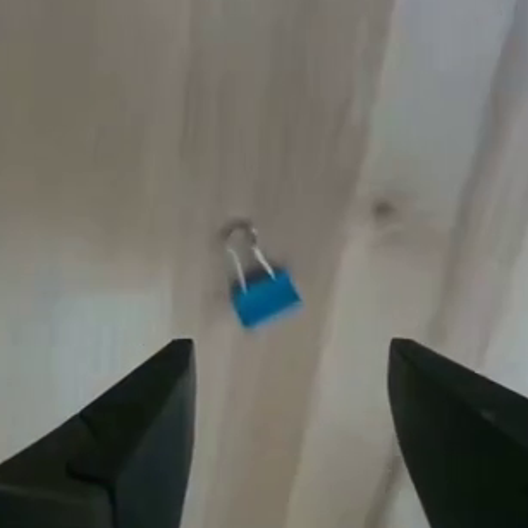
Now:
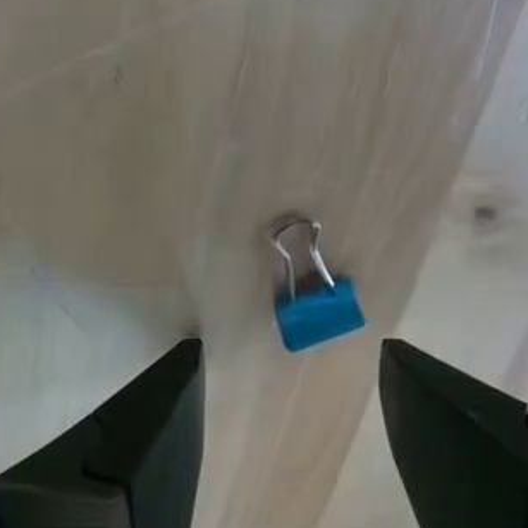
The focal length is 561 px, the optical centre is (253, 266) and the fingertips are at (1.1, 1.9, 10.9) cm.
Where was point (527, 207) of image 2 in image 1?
[417, 200]
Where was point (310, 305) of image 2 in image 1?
[258, 292]
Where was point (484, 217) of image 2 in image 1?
[382, 214]
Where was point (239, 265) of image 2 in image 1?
[200, 264]
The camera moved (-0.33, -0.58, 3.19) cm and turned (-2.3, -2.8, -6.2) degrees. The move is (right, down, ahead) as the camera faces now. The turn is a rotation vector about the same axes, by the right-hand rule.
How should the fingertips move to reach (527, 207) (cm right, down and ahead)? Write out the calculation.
Match in image 1: (417, 200)
Lens distortion: small
Without the rotation = (417, 200) rotated by (2.3, 2.8, 6.2) degrees = (456, 196)
Parallax in x = 456 - 527 = -71 px
Pixels from centre = 456 - 253 = 203 px
Depth = (focal length * move right - pixels from centre * move ahead) / parallax = (561 * (-0.33) - 203 * 3.19) / (-71) = (-185.13 - 647.57) / (-71) = -832.7 / (-71) = 11.7 cm
Right of the camera = (x - centre x) * depth / focal length = (527 - 253) * 11.7 / 561 = 5.7 cm
Down from the camera = (y - centre y) * depth / focal length = (207 - 266) * 11.7 / 561 = -1.2 cm
Offset = (right, down, depth) - fingertips = (5.7, -1.2, 11.7) - (1.1, 1.9, 10.9) = (4.6, -3.1, 0.8) cm
If I closed now, would that point be between the fingertips? no
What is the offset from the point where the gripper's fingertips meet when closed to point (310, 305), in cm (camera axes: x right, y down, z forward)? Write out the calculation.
Match in image 1: (258, 292)
Lens distortion: small
Without the rotation = (258, 292) rotated by (2.3, 2.8, 6.2) degrees = (284, 271)
Parallax in y = 271 - 305 = -34 px
Pixels from centre = 271 - 266 = 5 px
Depth = (focal length * move down - pixels from centre * move ahead) / parallax = (561 * (-0.58) - 5 * 3.19) / (-34) = (-325.38 - 15.95) / (-34) = -341.33 / (-34) = 10.0 cm
Right of the camera = (x - centre x) * depth / focal length = (310 - 253) * 10.0 / 561 = 1.0 cm
Down from the camera = (y - centre y) * depth / focal length = (305 - 266) * 10.0 / 561 = 0.7 cm
Offset = (right, down, depth) - fingertips = (1.0, 0.7, 10.0) - (1.1, 1.9, 10.9) = (-0.1, -1.2, -0.9) cm
If I closed now, would that point be between the fingertips? maybe
